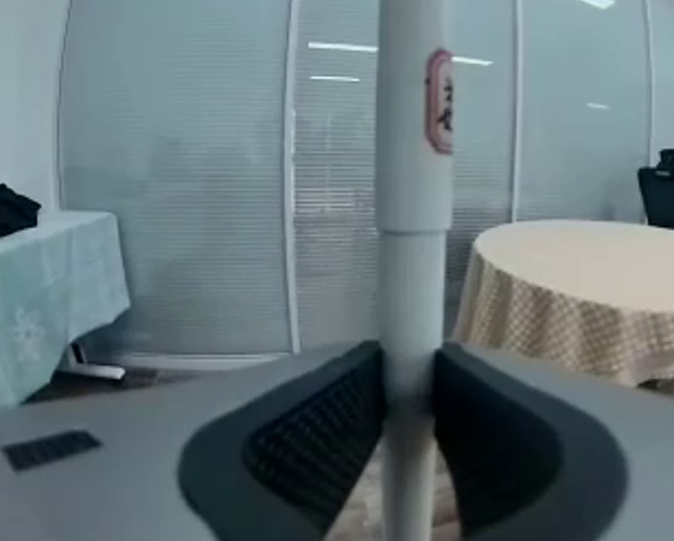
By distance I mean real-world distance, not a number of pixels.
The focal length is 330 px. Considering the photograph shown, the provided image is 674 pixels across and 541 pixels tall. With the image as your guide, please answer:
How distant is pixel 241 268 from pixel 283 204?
0.341m

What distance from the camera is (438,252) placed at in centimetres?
9.4

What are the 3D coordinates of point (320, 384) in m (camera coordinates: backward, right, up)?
(-0.088, -0.005, -0.029)

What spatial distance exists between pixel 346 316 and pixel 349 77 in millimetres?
1089

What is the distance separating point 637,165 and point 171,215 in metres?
2.562

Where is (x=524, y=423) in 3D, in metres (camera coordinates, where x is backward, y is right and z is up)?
(-0.070, 0.042, -0.039)

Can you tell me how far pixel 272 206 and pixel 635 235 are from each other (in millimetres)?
1507

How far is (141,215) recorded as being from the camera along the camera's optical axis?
140.3cm

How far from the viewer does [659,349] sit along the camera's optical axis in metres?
0.477

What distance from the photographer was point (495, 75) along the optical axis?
1239 millimetres

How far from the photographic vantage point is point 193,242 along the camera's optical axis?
4.779ft

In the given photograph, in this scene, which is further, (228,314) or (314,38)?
(228,314)

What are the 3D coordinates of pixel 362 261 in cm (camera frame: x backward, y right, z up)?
(-153.0, 11.3, 3.7)

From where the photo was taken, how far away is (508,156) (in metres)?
1.379

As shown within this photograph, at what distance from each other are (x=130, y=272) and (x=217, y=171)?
63.0 cm

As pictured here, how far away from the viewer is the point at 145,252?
146.1cm

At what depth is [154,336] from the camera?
160.6cm

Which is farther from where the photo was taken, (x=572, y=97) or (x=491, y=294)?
(x=572, y=97)

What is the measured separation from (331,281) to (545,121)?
1332 mm

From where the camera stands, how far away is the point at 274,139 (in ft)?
4.334
